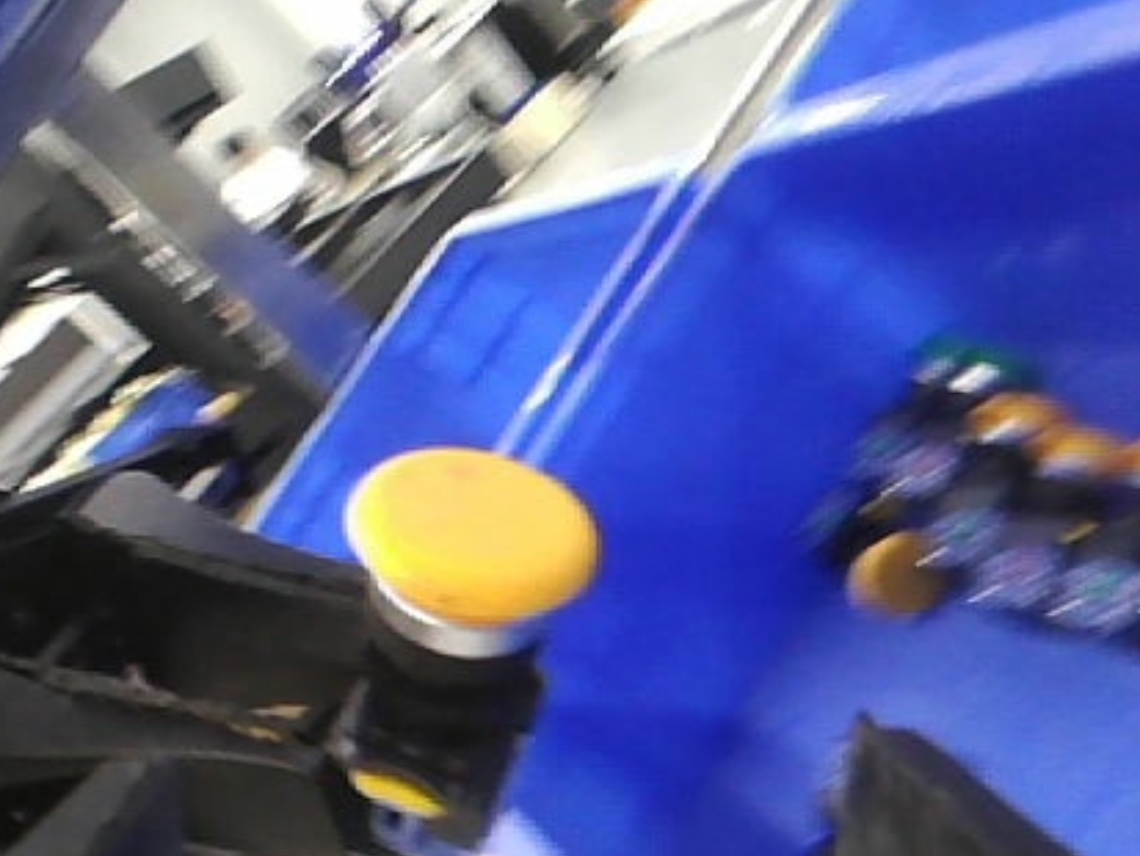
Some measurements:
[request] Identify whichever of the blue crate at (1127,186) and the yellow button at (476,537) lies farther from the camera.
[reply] the blue crate
